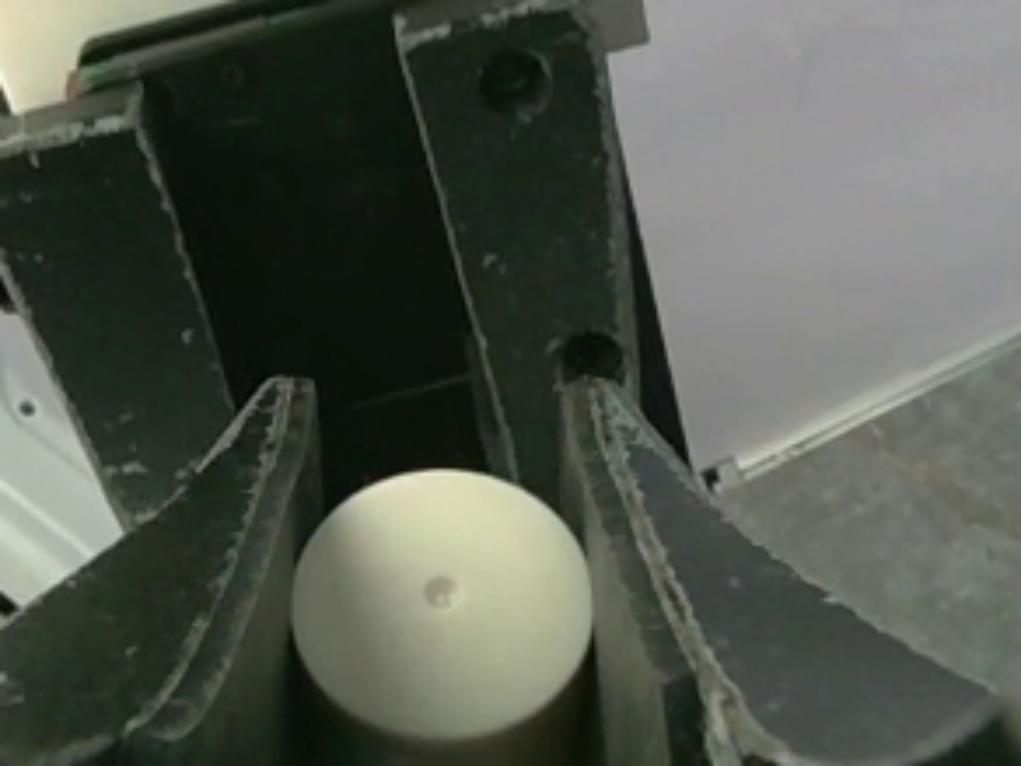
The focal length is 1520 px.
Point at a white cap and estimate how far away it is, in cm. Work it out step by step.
Position in the image: (445, 599)
Opposite edges: (440, 470), (440, 743)
Span in pixels = 743 − 470 = 273 px
Actual span ≈ 2.2 cm
Depth = focal length × actual span / span in pixels = 1520 × 2.2 / 273 = 12.2 cm
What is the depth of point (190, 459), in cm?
16.9
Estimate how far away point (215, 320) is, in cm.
17.1
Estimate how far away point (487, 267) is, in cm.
16.6
